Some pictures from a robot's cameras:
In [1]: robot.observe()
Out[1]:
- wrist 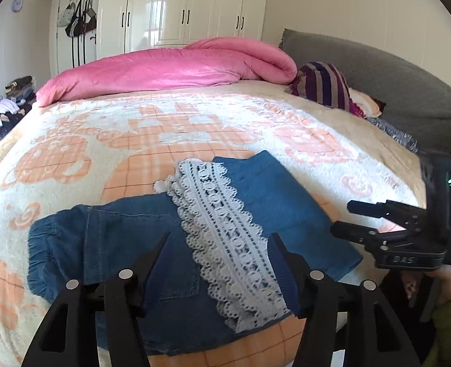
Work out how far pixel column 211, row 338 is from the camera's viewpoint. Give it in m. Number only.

0.119

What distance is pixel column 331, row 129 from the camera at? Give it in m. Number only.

0.555

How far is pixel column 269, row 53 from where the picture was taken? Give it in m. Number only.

1.061

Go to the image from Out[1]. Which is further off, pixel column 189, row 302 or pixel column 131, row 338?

pixel column 189, row 302

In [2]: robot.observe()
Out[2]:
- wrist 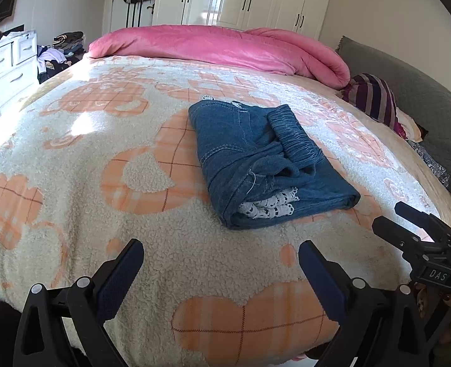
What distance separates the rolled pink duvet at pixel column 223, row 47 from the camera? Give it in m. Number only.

0.698

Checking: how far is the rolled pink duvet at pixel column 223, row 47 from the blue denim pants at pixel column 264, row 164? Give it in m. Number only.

0.803

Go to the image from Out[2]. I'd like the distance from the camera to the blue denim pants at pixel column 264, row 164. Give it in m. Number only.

0.146

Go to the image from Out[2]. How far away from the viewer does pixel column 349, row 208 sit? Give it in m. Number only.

0.209

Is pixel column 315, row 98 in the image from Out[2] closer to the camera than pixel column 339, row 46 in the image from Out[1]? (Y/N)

Y

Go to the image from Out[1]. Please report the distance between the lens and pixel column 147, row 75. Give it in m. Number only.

0.684

